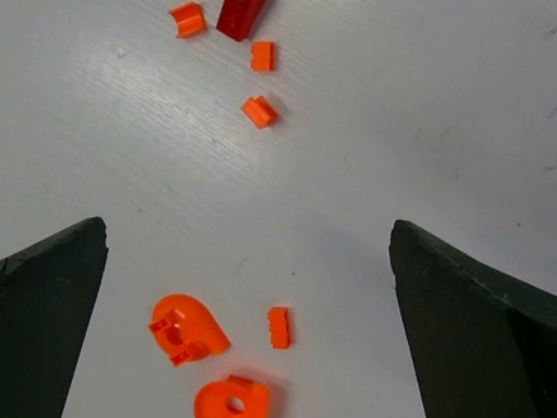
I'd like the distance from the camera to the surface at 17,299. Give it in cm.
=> Roughly 9.8 cm from the viewpoint.
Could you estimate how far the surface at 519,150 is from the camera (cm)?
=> About 24.4 cm from the camera.
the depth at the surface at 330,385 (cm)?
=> 30.9 cm.
